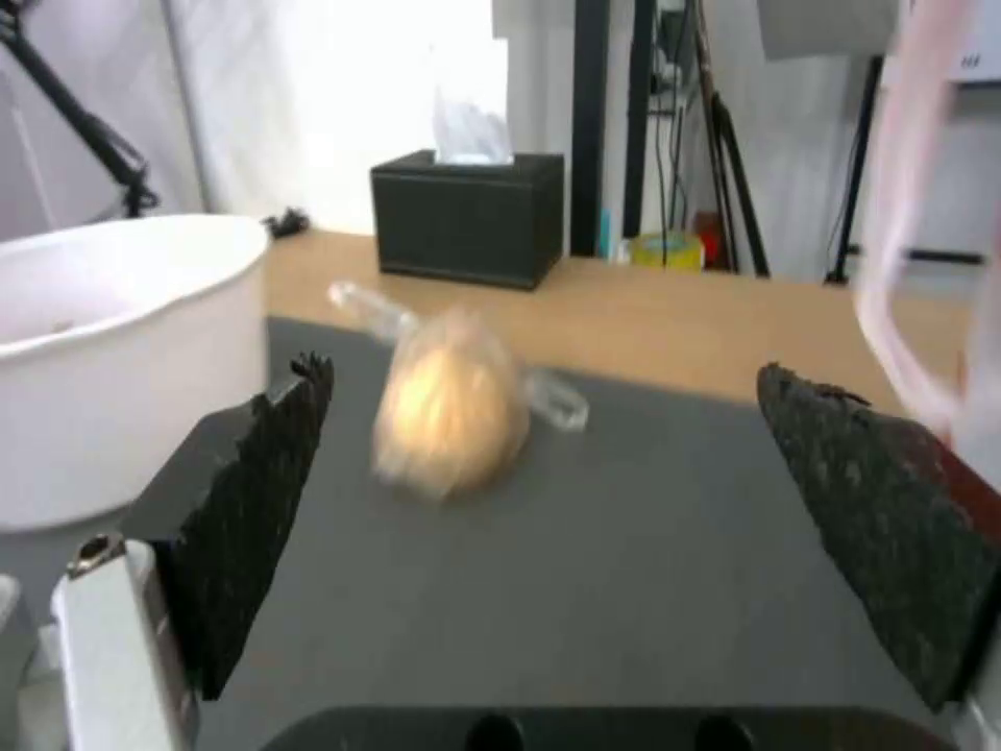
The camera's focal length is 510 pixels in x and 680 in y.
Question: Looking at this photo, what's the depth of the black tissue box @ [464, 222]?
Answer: 55.6 centimeters

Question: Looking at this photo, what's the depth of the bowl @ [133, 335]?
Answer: 27.0 centimeters

